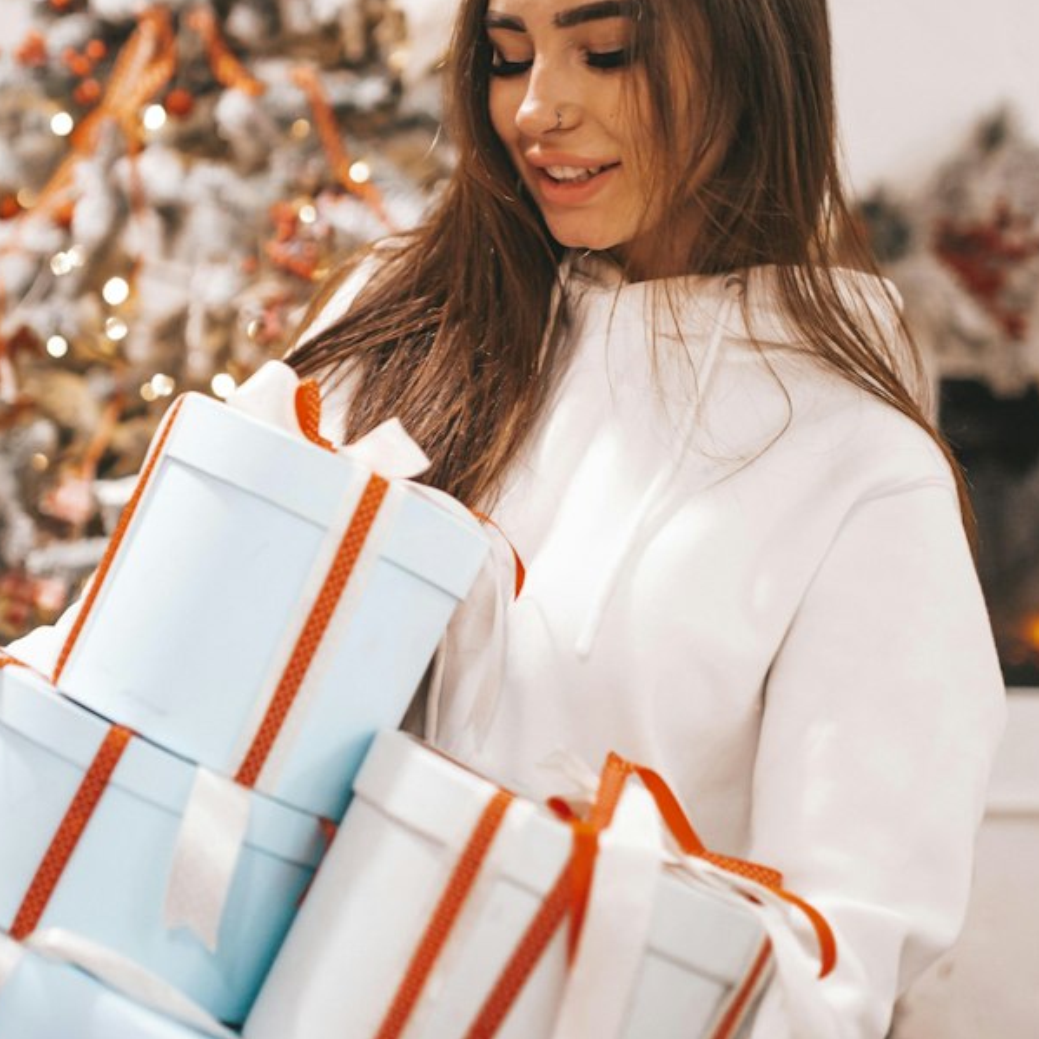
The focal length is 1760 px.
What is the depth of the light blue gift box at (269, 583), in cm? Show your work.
Opposite edges: (111, 536), (421, 683)
Real size ≈ 19.2 cm
Size in the image = √((421 - 111)² + (683 - 536)²) = 343 px
Distance = focal length × real size / size in the image = 1760 × 19.2 / 343 = 98.5 cm
